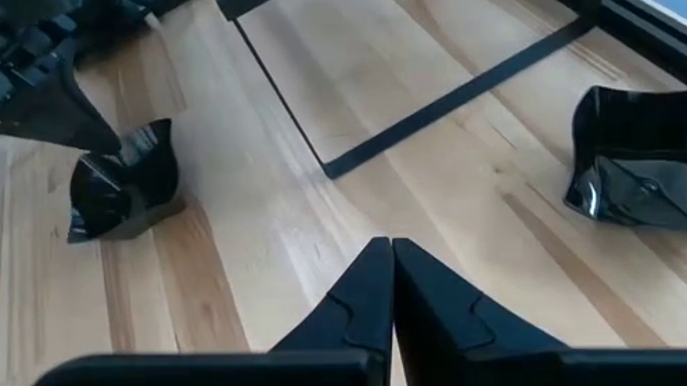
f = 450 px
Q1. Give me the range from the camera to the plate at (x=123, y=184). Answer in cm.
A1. around 33.3 cm

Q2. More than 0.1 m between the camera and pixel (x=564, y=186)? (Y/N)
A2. Y

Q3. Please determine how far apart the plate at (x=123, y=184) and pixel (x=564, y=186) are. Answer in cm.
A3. around 30.1 cm

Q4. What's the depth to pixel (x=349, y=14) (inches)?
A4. around 16.0 in

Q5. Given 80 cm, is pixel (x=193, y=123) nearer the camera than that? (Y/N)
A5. Y

